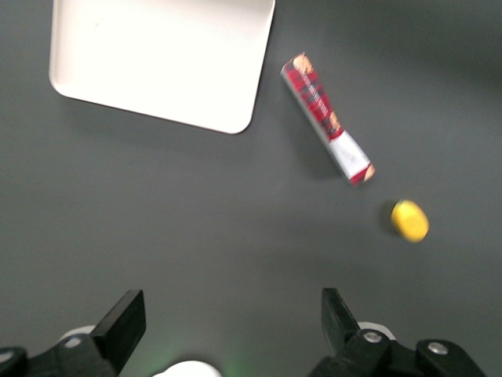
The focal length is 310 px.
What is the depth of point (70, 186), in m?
0.59
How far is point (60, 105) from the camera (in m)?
0.56
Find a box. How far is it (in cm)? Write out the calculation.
Pixel: (325, 118)
Endpoints: (290, 60), (364, 180)
Apparent span = sqrt((364 - 290)^2 + (180 - 60)^2) = 141 px
True span ≈ 23.7 cm
Depth = focal length * true span / apparent span = 310 * 23.7 / 141 = 52.1 cm
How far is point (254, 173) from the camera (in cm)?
58.7
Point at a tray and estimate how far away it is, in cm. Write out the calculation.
Pixel: (158, 59)
Endpoints: (50, 55), (262, 67)
Apparent span = sqrt((262 - 50)^2 + (67 - 55)^2) = 212 px
True span ≈ 37.6 cm
Depth = focal length * true span / apparent span = 310 * 37.6 / 212 = 55.0 cm
